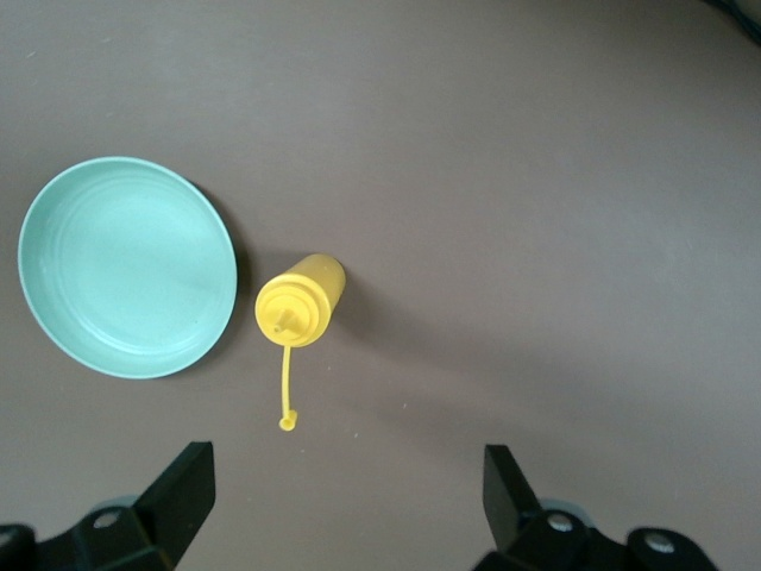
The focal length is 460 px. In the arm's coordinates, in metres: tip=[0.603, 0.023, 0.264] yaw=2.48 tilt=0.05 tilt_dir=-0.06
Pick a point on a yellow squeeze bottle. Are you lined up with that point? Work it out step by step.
Yellow squeeze bottle: pixel (297, 302)
Going straight down, the gripper lands at: (380, 310)
Offset right in the image ≈ -0.043 m
Offset up in the image ≈ 0.035 m
Image right, in the arm's axes = (cos(yaw), sin(yaw)) = (cos(2.48), sin(2.48)) = (-0.789, 0.614)
Image up, in the arm's axes = (-sin(yaw), cos(yaw)) = (-0.614, -0.789)
Move = offset right × image right + offset up × image up = -0.043 × (-0.789, 0.614) + 0.035 × (-0.614, -0.789) = (0.012, -0.054) m
Goal = tip + move = (0.603, 0.023) + (0.012, -0.054) = (0.615, -0.031) m
Distance to move = √(0.012² + (-0.054)²) = 0.055 m
Lined up (within 0.02 m)? 0.055 ≥ 0.02, so no
